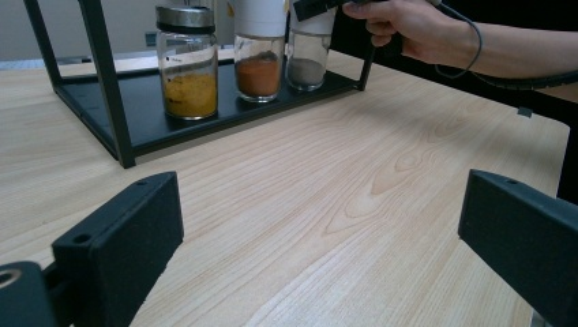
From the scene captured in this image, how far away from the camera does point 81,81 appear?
1.212 ft

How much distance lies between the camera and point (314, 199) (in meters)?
0.242

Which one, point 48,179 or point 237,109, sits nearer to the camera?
point 48,179

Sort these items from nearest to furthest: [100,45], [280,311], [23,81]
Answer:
1. [280,311]
2. [100,45]
3. [23,81]

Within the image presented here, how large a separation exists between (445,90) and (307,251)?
0.551 metres

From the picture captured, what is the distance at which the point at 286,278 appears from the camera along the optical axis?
0.173 m

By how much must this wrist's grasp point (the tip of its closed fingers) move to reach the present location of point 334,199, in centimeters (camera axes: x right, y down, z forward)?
(2.8, 2.4, 13.3)

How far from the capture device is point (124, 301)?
6.7 cm

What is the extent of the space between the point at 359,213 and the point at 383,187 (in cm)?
5.1

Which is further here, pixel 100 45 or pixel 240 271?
pixel 100 45

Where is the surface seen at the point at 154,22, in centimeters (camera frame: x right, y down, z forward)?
(-71.0, -75.2, 156.6)

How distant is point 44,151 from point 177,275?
0.175m

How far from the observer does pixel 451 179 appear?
303mm

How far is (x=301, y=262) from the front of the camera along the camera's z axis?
7.29 inches

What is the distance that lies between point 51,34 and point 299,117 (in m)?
1.480

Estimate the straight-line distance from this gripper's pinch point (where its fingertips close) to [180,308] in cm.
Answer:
10.0

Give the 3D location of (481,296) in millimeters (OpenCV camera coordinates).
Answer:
(121, 83, 183)

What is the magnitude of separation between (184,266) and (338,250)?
0.322ft

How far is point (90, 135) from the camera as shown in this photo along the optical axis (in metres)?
0.274

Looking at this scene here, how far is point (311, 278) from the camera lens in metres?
0.176

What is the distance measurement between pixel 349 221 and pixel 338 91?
296 mm

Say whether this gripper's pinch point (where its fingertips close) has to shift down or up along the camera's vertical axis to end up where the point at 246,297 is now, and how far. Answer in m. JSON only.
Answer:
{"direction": "down", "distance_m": 0.066}

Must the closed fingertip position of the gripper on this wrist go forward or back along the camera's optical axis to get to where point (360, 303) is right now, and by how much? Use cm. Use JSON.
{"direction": "forward", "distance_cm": 5.4}

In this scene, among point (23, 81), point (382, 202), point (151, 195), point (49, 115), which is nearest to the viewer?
point (151, 195)

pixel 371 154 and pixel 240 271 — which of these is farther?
pixel 371 154

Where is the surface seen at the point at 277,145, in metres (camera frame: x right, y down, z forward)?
(-0.011, -0.019, 0.310)

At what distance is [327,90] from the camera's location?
17.99 inches
